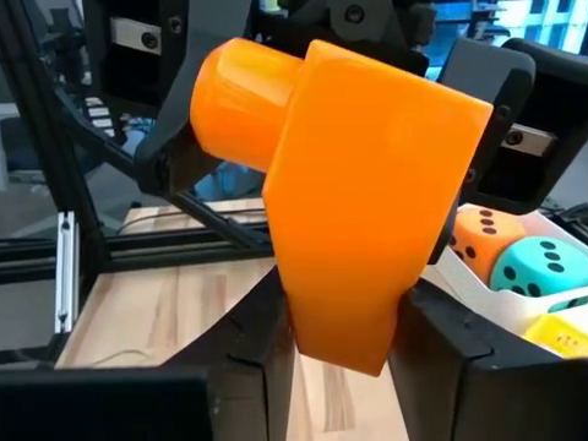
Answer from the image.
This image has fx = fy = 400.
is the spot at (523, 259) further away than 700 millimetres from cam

No

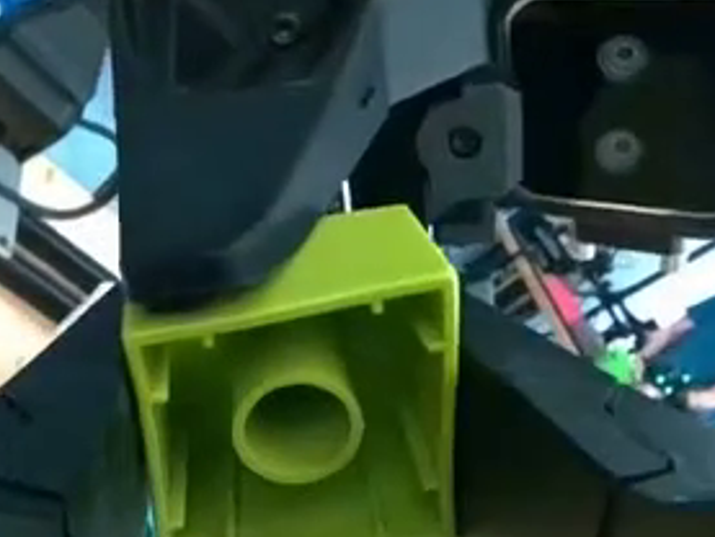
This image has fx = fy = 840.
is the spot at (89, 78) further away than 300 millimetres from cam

Yes

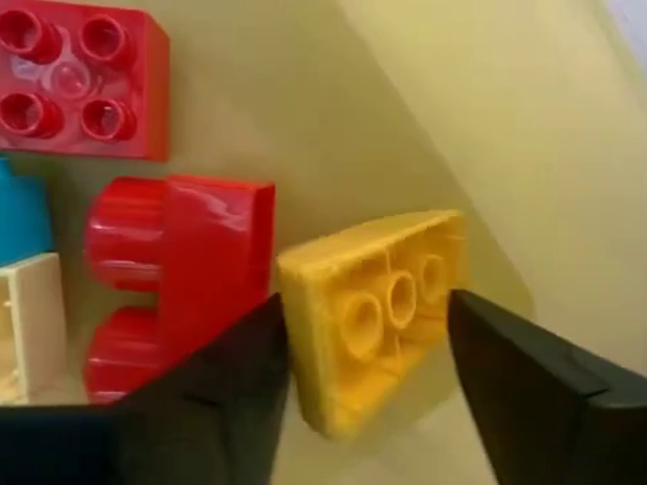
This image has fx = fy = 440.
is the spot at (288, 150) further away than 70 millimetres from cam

Yes

